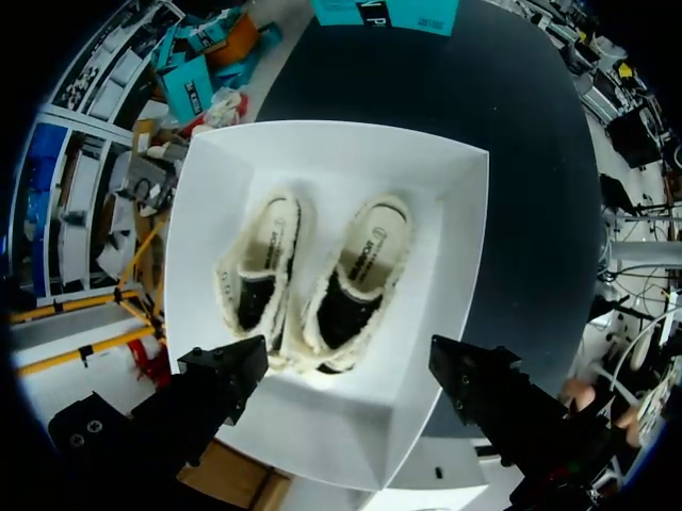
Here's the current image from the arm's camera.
Question: How distant is the point at (363,224) from the point at (353,445)?
Options: 451 millimeters | 308 millimeters | 662 millimeters | 210 millimeters
Answer: 308 millimeters

Question: Report the point-to-point distance between the point at (508,187) and the point at (502,277).
Options: 79 millimeters | 47 millimeters | 132 millimeters
Answer: 132 millimeters

Question: farther from camera: the point at (350,384) or the point at (502,277)?
Options: the point at (502,277) | the point at (350,384)
Answer: the point at (350,384)

Question: Give the depth of the point at (363,224) relative to the camera.
Options: 121 millimeters | 260 millimeters | 1198 millimeters | 558 millimeters
Answer: 260 millimeters

